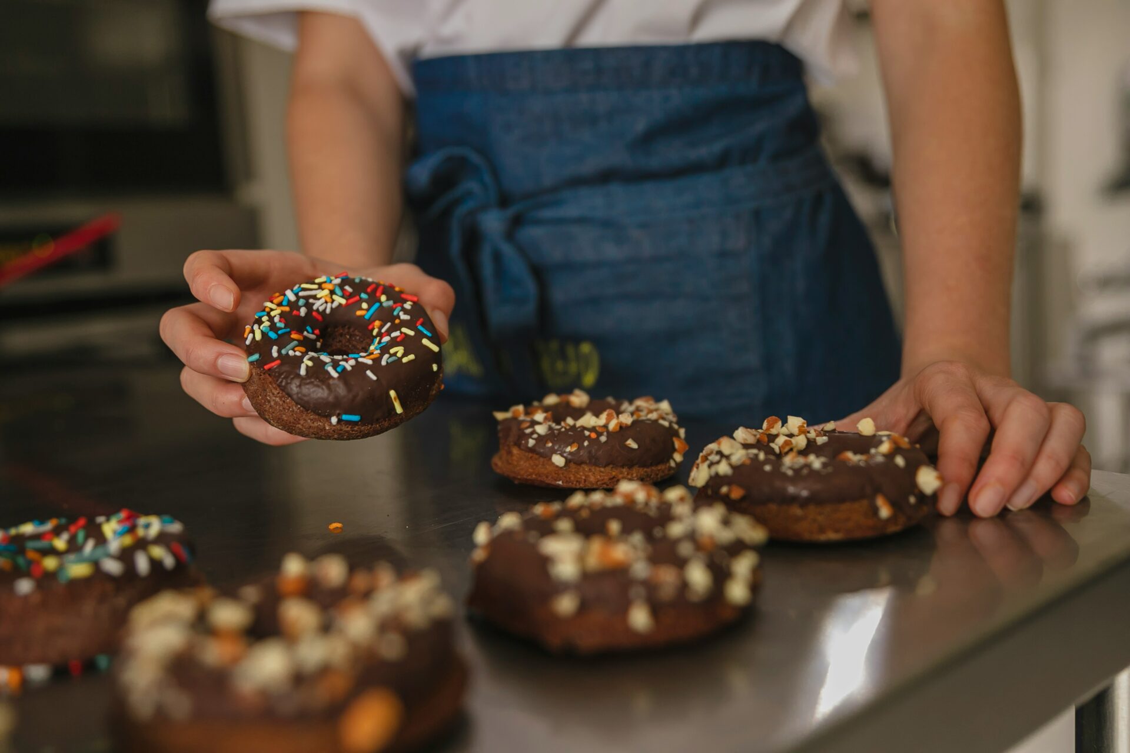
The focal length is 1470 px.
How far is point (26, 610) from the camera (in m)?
0.511
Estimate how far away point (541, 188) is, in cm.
87.9
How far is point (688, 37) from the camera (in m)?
0.860
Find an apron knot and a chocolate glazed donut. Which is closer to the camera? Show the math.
Apron knot: pixel (478, 239), depth ≈ 87.8 cm
Chocolate glazed donut: pixel (615, 569), depth ≈ 50.8 cm
Depths: 50.8 < 87.8
Closer: chocolate glazed donut
